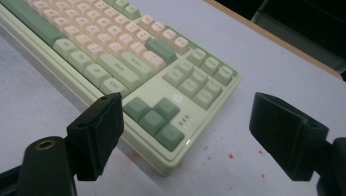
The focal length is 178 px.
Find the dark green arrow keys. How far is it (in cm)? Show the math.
Location: (157, 118)
Edge pixels: (136, 97), (183, 138)
Span in pixels = √((183 - 136)² + (138 - 97)²) = 62 px
True span ≈ 5.5 cm
Depth = focal length · true span / span in pixels = 178 · 5.5 / 62 = 15.8 cm
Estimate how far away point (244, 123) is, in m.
0.22
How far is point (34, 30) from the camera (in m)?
0.19
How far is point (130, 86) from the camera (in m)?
0.17
